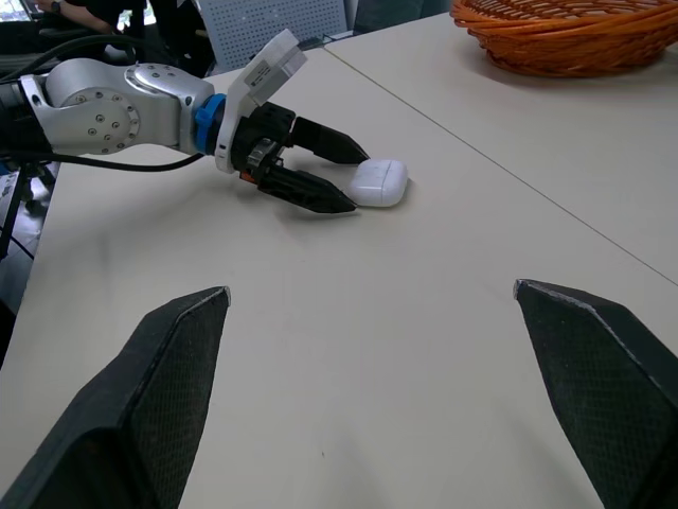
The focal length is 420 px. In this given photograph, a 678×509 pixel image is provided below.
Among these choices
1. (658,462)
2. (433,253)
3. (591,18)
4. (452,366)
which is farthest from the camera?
(591,18)

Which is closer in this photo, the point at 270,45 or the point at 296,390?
the point at 296,390

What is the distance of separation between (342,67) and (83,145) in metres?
0.396

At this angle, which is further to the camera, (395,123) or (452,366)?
(395,123)

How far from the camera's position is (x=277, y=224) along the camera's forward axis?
338 millimetres

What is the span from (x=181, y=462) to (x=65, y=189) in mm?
455

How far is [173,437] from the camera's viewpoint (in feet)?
0.226

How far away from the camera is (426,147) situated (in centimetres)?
39.5

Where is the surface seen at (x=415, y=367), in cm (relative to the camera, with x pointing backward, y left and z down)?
(-22.6, -4.1, 6.2)

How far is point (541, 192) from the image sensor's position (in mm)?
322

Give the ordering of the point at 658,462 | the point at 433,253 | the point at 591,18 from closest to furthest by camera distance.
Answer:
the point at 658,462 < the point at 433,253 < the point at 591,18

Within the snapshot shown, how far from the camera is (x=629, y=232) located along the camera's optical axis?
0.278 metres

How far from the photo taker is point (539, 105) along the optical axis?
1.405ft

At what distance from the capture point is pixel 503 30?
1.402 feet

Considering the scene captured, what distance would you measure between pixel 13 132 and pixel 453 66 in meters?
0.483

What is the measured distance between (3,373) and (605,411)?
1.072 feet

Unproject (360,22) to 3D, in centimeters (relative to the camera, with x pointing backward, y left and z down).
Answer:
(-121.4, -5.6, -68.8)

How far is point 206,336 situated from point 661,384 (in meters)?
0.080

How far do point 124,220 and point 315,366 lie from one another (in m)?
0.244

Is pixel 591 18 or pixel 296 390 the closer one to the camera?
pixel 296 390

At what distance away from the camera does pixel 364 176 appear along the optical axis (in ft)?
1.130

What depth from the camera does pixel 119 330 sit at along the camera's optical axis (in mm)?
276

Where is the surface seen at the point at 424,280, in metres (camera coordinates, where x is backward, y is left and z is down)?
(-0.273, -0.055, 0.017)
